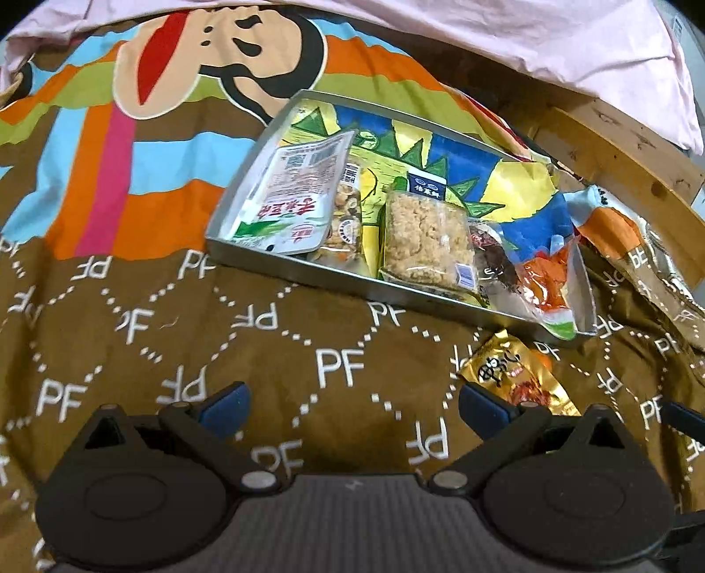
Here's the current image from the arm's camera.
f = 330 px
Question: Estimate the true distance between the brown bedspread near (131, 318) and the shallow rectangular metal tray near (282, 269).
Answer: roughly 117 millimetres

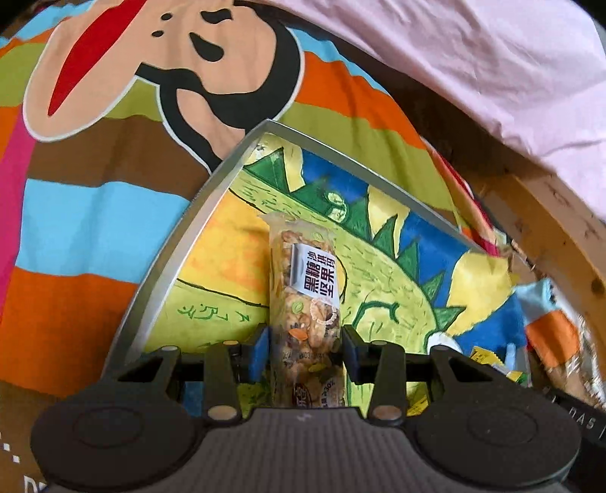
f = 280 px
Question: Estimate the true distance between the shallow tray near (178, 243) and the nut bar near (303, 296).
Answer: roughly 81 millimetres

